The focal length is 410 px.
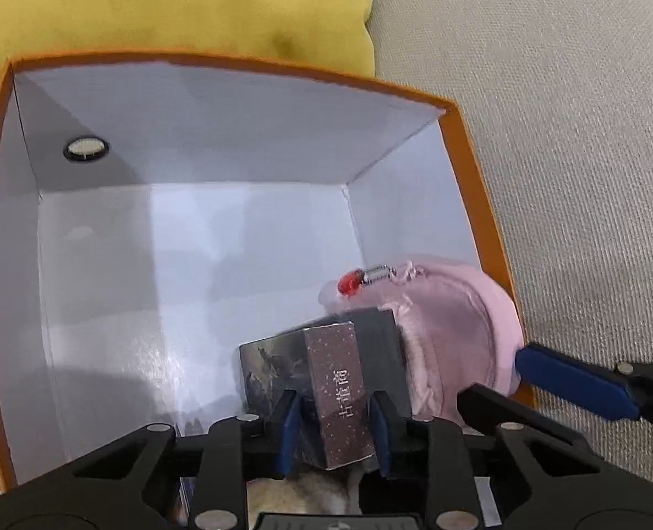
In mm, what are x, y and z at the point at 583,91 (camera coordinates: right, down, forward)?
(136, -96, 174)

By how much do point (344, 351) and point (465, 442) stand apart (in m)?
0.054

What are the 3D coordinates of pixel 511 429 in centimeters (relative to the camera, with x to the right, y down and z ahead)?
(4.4, 3.8, 8.4)

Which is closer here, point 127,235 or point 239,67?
point 239,67

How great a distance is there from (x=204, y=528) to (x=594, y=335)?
0.642ft

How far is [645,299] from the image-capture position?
15.4cm

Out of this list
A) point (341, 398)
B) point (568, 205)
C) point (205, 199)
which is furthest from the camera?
point (205, 199)

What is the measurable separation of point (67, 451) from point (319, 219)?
0.201 m

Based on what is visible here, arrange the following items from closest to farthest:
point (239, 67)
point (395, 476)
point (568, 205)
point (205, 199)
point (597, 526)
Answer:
point (597, 526), point (395, 476), point (239, 67), point (568, 205), point (205, 199)

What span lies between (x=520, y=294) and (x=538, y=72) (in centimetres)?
12.8

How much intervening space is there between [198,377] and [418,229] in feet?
0.474

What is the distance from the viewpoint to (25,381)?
0.126m

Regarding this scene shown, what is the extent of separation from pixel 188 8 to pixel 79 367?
0.672ft

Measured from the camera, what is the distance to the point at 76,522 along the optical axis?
4.7 centimetres

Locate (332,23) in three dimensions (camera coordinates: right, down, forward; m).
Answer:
(0.003, -0.158, 0.233)

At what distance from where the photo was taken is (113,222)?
0.668 feet

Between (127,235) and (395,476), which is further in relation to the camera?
(127,235)

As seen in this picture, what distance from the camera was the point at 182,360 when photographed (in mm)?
203

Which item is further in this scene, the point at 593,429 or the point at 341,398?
the point at 593,429

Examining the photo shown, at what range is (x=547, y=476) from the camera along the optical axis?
61 mm

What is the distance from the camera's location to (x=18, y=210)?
0.467ft

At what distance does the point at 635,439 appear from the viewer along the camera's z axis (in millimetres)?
148

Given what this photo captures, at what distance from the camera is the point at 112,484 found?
0.195 feet
